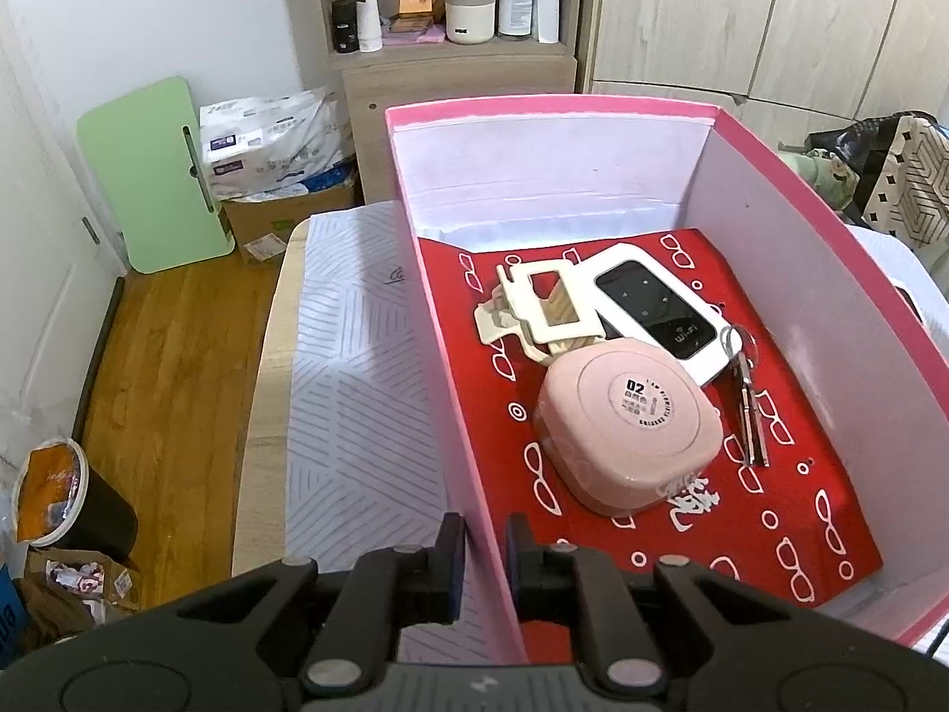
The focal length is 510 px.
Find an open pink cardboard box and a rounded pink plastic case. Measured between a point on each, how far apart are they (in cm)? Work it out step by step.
Open pink cardboard box: pixel (834, 270), depth ≈ 21.1 cm
Rounded pink plastic case: pixel (632, 428), depth ≈ 21.1 cm
Offset across the image ≈ 14.1 cm
Depth offset = 21.1 - 21.1 = 0.0 cm
Distance = sqrt(offset across the image^2 + depth offset^2) = sqrt(14.1^2 + 0.0^2) = 14.1 cm
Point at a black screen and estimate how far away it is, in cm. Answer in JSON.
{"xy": [659, 311], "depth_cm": 26.5}
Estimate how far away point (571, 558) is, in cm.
9.5
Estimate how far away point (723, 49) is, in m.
0.771
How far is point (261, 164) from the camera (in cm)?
100.6
